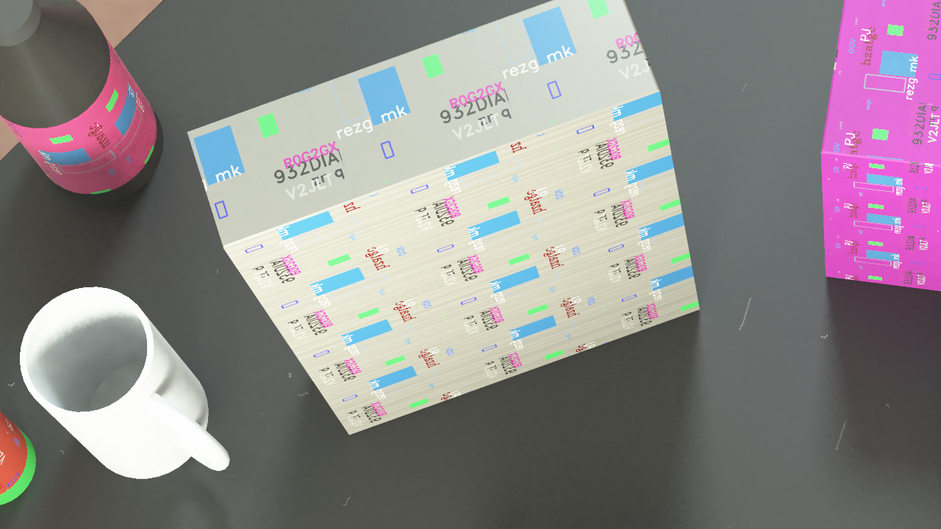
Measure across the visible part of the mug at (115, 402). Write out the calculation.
Real span ~ 6.3 cm
Edges: (74, 436), (176, 353)
Span in the image = sqrt((176 - 74)**2 + (436 - 353)**2) = 132 px
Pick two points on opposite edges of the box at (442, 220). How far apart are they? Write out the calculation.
Real span ~ 18.8 cm
Edges: (250, 289), (668, 139)
Span in the image = sqrt((668 - 250)**2 + (289 - 139)**2) = 444 px
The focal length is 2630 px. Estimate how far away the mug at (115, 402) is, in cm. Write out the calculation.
Distance = focal length * real span / span in the image = 2630 * 6.3 / 132 = 125.5 cm
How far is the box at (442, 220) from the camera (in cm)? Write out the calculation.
Distance = focal length * real span / span in the image = 2630 * 18.8 / 444 = 111.4 cm
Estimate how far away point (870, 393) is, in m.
1.297
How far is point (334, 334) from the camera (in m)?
1.192
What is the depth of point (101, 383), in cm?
135.0
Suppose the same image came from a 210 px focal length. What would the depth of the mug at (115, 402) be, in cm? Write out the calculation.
Distance = focal length * real span / span in the image = 210 * 6.3 / 132 = 10.0 cm
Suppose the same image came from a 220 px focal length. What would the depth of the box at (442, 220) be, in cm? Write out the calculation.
Distance = focal length * real span / span in the image = 220 * 18.8 / 444 = 9.3 cm
